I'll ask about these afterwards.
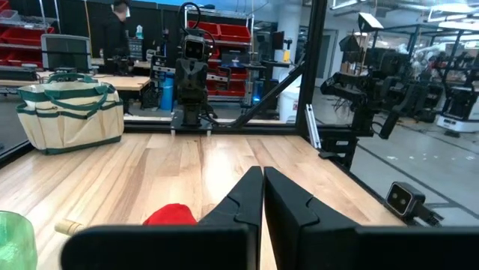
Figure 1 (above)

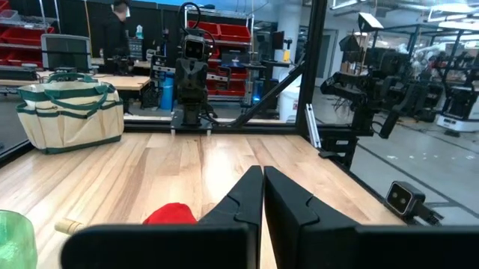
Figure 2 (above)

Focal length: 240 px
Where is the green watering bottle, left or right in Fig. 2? left
